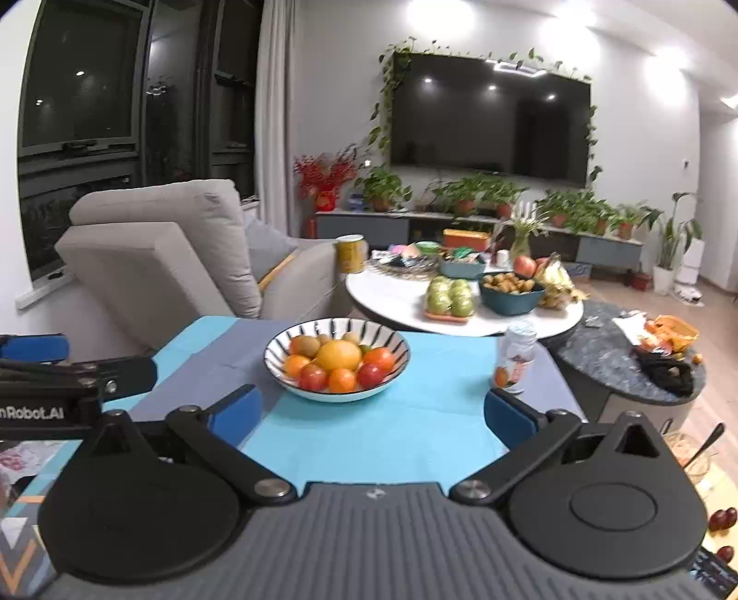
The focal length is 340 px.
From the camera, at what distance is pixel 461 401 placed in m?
0.390

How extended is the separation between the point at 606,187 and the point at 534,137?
80.8 centimetres

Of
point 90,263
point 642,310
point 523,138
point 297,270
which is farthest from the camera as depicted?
point 523,138

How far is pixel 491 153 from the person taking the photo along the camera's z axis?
7.781 feet

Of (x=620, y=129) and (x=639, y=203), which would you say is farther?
(x=639, y=203)

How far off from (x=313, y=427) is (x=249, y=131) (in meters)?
2.532

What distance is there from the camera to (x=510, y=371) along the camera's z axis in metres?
0.386

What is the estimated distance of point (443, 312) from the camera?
2.721ft

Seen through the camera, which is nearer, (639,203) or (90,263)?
(90,263)

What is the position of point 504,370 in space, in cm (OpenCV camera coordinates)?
(16.0, 7.8, 39.2)

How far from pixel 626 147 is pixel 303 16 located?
9.805 feet

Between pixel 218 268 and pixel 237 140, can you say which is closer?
pixel 218 268

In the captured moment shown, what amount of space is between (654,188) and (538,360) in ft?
10.535

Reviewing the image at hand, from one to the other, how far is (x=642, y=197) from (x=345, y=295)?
291.9cm

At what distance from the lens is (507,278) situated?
3.176 ft

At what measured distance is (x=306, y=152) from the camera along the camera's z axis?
2523mm

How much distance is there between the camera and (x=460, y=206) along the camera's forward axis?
2451mm

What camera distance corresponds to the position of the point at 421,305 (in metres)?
0.931

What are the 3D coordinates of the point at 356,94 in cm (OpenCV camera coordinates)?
(-13.0, -165.7, 231.3)

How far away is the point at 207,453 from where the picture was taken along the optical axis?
0.218 feet

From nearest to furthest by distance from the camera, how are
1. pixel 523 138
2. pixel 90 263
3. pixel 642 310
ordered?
1. pixel 90 263
2. pixel 642 310
3. pixel 523 138

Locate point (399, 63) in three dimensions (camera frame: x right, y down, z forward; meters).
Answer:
(0.203, -1.880, 2.159)

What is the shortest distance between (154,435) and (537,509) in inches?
3.55
